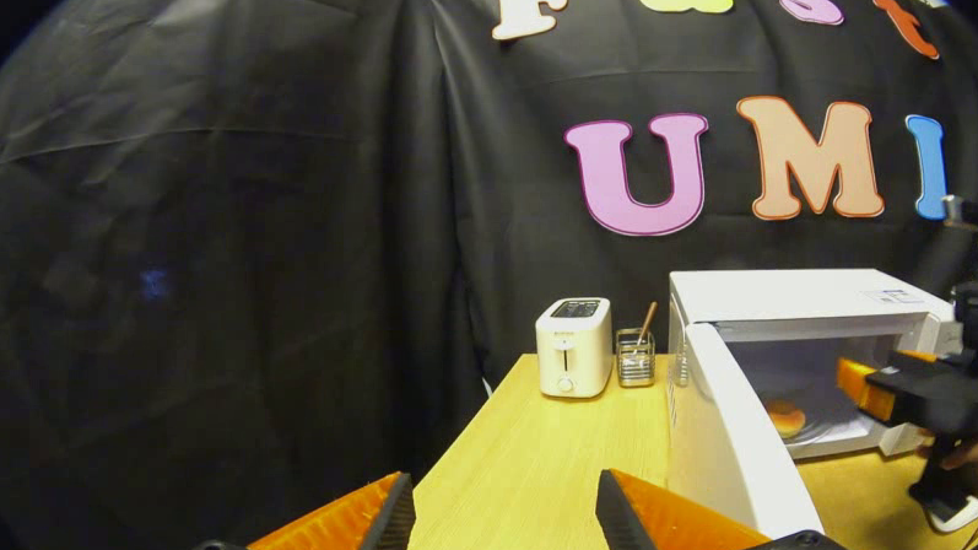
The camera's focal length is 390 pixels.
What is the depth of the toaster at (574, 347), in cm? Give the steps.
True size ~ 13.3 cm
Edges: (537, 350), (611, 345)
Apparent size = sqrt((611 - 537)**2 + (350 - 345)**2) = 74 px
Depth = focal length * true size / apparent size = 390 * 13.3 / 74 = 70.1 cm
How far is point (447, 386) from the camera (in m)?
0.969
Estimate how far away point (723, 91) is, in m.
0.644
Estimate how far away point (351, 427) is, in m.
0.625
